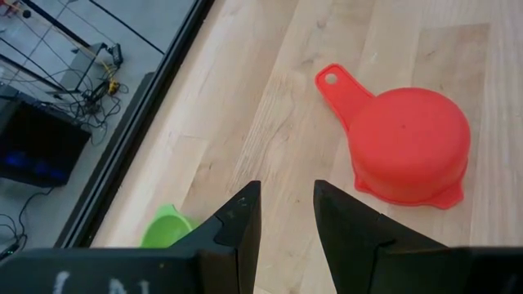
Could you tell me how far to the left or right the green cup near (172, 225) is from the fingers?
[a] right by 9.1 cm
[b] left by 9.1 cm
b
You're looking through the wrist camera. How would you move to aim straight at the red measuring cup near (407, 130)?
[a] right by 7.6 cm, up by 1.2 cm
[b] left by 7.6 cm, up by 1.2 cm
a
What forward distance along the approach axis separates the fingertips from the red measuring cup near (407, 130)?
[a] 5.6 cm
[b] 9.9 cm
[c] 3.1 cm
a
how much up/down does the arm need to go, in the gripper's own frame, to face the green cup near (172, 225) straight on
[a] down by 8.7 cm
[b] up by 8.7 cm
a
How far ahead, along the approach direction, is the green cup near (172, 225) from the gripper fingers?
[a] 5.2 cm
[b] 2.7 cm
[c] 1.4 cm
[d] 9.9 cm
d
